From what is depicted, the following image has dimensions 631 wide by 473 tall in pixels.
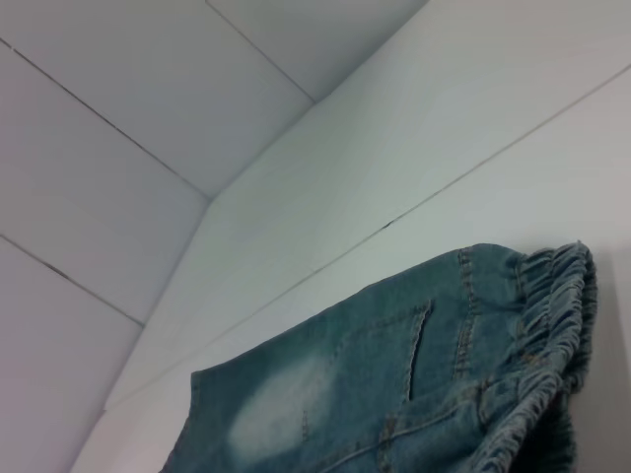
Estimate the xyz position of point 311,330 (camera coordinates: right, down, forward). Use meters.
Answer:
(-0.010, 0.086, 0.556)

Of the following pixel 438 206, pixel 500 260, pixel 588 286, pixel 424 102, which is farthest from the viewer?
pixel 424 102

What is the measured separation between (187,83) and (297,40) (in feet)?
0.84

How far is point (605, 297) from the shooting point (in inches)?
13.00

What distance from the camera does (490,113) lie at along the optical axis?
57.5cm

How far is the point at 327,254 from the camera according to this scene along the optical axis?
681 millimetres

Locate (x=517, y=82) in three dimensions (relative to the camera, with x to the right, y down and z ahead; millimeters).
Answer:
(185, -148, 569)

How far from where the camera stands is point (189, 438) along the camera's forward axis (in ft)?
2.11

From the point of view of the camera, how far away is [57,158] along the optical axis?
120.4 centimetres

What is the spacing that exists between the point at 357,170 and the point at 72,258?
64.5 centimetres

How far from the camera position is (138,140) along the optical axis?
4.370ft

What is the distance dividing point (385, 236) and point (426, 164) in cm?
9.2

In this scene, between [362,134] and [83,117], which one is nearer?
[362,134]

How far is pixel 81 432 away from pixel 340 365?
729 millimetres

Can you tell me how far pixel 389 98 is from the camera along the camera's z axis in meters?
0.85

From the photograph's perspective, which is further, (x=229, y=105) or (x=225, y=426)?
(x=229, y=105)

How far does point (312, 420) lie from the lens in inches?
18.40

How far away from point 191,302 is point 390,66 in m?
0.51

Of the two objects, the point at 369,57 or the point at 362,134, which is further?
the point at 369,57

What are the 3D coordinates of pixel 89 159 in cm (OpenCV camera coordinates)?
(-48.2, -16.6, 125.0)

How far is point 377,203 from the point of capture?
2.161ft

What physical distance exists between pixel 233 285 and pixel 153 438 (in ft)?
0.79

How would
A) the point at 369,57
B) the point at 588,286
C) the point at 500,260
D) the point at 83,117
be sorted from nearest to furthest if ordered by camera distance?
the point at 588,286
the point at 500,260
the point at 369,57
the point at 83,117
